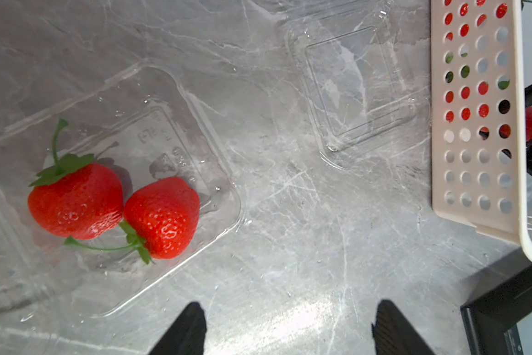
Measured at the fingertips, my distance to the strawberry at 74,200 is 13 centimetres.
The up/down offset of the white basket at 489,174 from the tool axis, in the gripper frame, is 2 centimetres down.
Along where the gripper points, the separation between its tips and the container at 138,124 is 12 centimetres.
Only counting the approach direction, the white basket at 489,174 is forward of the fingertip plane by 11 centimetres.
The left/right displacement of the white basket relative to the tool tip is 13 centimetres to the right.
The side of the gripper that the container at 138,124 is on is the left.
